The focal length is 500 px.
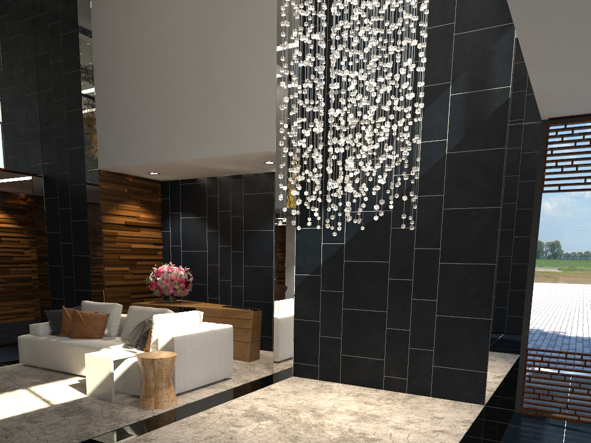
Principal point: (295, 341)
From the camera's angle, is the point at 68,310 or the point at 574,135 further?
the point at 68,310

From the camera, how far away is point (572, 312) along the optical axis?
4.73m

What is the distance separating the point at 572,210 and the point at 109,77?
6.48 metres

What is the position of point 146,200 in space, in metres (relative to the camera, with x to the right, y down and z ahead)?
(-2.55, -2.40, 8.50)

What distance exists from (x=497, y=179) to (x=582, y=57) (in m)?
1.73

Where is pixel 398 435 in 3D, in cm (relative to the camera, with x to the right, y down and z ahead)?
(89, 81, 430)

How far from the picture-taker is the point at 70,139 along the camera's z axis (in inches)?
309

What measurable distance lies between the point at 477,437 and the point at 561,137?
2801 mm

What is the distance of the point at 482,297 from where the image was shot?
5.11 meters

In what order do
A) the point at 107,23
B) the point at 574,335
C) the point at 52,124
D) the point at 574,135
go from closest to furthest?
the point at 574,135
the point at 574,335
the point at 107,23
the point at 52,124

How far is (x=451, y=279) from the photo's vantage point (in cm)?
524

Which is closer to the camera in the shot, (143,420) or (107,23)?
(143,420)

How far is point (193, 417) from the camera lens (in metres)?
4.67

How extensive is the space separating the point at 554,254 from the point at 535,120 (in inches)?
50.0

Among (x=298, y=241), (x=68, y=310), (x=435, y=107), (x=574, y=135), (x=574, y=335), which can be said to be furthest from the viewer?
(x=68, y=310)

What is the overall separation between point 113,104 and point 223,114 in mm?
2062

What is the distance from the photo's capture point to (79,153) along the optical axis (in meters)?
7.80

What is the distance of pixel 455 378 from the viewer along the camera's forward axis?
17.6ft

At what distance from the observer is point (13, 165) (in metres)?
7.86

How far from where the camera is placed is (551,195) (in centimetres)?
468

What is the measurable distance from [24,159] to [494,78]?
278 inches

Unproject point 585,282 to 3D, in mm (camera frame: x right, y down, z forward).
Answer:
(2704, -542, 4640)

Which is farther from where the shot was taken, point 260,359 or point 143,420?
point 260,359
